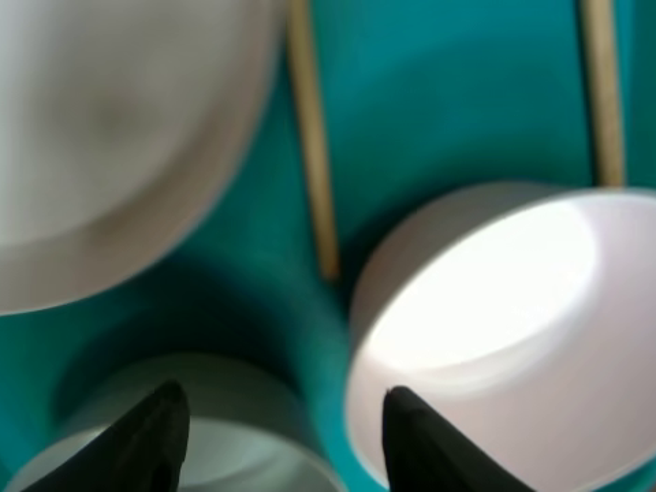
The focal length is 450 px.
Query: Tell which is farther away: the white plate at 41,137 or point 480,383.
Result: Point 480,383
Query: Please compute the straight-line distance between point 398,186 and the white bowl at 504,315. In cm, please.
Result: 7.0 cm
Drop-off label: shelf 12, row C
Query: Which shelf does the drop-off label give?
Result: The drop-off label gives shelf 12.
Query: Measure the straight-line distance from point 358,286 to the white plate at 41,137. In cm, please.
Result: 11.3 cm
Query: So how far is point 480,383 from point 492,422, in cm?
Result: 1.6 cm
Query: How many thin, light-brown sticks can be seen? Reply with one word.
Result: Two
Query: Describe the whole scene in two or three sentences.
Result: Pale, round-rimmed dishes or cups sit on a teal surface, with one at the upper left, one at the bottom left and one at the right. Thin, light-brown sticks run down from the top of the view. The dark fingers of a gripper show at the bottom edge, and the picture is somewhat blurry.
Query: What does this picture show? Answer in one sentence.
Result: It shows a blurry close-up of pale round containers and thin, light-brown sticks on a teal surface, with dark gripper fingers at the bottom.
